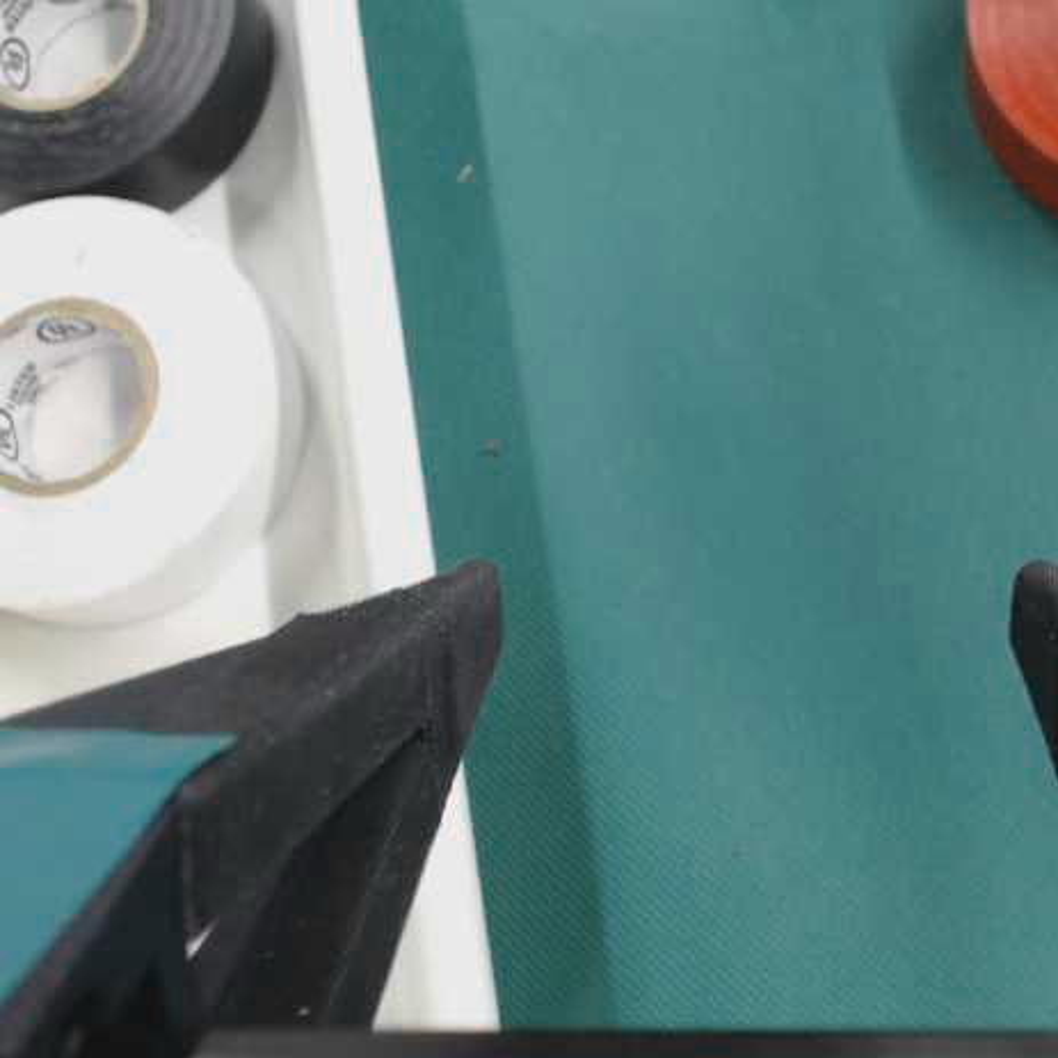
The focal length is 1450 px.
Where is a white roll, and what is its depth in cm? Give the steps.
Position in the image: (149, 378)
Opposite edges: (151, 209), (151, 613)
Span in pixels = 613 - 209 = 404 px
Actual span ≈ 7.3 cm
Distance = focal length × actual span / span in pixels = 1450 × 7.3 / 404 = 26.2 cm
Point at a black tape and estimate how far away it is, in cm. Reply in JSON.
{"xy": [170, 124], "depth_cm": 26.9}
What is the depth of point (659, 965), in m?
0.243
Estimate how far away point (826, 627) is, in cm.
25.4
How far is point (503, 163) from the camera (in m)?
0.280
